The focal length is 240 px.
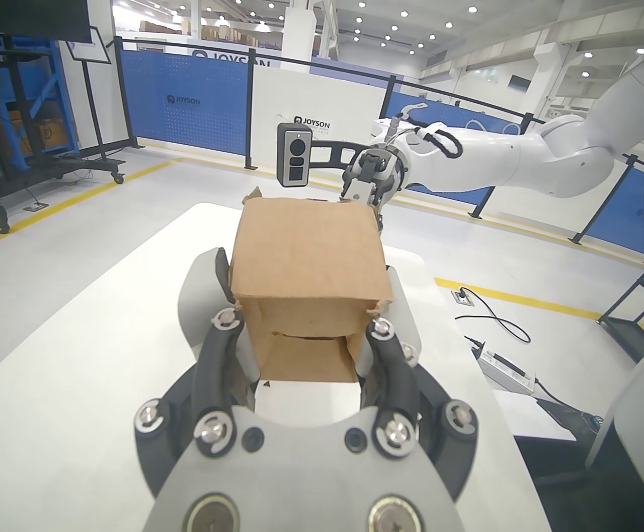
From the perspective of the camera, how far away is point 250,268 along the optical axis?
0.098 m

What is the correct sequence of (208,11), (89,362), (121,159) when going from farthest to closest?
1. (208,11)
2. (121,159)
3. (89,362)

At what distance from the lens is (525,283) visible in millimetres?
1841

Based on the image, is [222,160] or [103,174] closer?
[103,174]

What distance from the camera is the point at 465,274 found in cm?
182.4

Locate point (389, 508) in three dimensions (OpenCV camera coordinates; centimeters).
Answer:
(1.7, 4.9, 4.7)

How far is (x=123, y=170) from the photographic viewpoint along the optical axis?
227.9cm

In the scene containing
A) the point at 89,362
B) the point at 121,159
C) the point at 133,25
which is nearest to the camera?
the point at 89,362

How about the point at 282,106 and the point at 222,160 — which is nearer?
the point at 282,106

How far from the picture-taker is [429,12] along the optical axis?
13.841 feet

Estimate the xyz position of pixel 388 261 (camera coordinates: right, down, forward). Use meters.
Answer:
(0.192, -0.022, 0.569)

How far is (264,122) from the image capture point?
2648 millimetres

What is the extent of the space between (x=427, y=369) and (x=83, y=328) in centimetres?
45.9

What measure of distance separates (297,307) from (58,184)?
9.139 ft

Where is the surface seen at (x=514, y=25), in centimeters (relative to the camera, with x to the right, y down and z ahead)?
(361.7, -427.2, 362.2)

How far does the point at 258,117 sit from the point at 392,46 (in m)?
4.528

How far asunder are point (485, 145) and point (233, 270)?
1.176 feet

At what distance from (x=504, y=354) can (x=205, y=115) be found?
3.469 meters

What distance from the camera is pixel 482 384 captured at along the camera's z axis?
1.111 ft

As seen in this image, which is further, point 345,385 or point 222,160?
point 222,160

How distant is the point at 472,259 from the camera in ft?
6.663

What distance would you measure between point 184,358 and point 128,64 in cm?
371.7

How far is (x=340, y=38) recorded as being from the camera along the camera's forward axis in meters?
4.938
